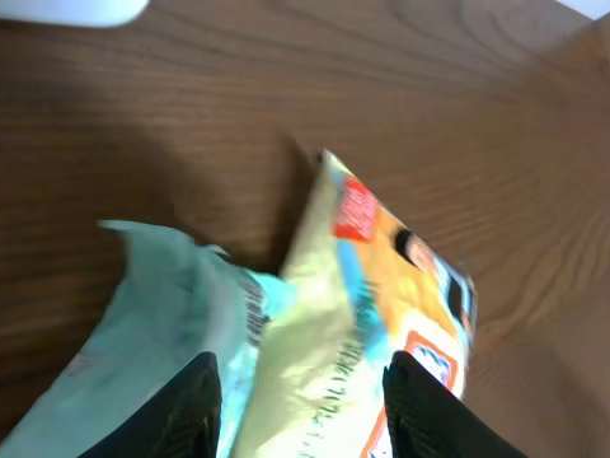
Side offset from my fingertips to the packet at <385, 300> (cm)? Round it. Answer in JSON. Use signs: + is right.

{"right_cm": 3}

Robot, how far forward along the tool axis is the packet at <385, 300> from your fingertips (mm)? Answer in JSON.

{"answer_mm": 57}

